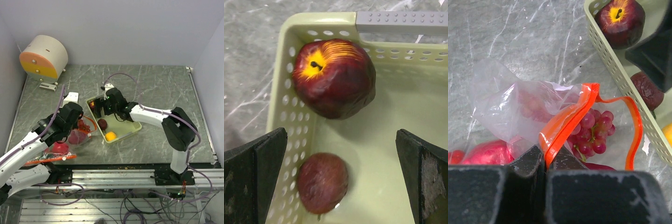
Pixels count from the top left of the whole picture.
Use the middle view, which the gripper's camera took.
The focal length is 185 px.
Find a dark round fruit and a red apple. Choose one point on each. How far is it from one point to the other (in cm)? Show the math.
Dark round fruit: at (322, 181), depth ~ 17.8 cm
Red apple: at (333, 78), depth ~ 14.2 cm
Difference in the image plane ~ 9.5 cm
Depth difference = 17.8 - 14.2 = 3.6 cm
Straight-line distance = sqrt(difference in the image plane**2 + depth difference**2) = sqrt(9.5**2 + 3.6**2) = 10.2 cm
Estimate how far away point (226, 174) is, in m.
0.076
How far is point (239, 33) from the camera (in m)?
0.262
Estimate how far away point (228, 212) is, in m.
0.078
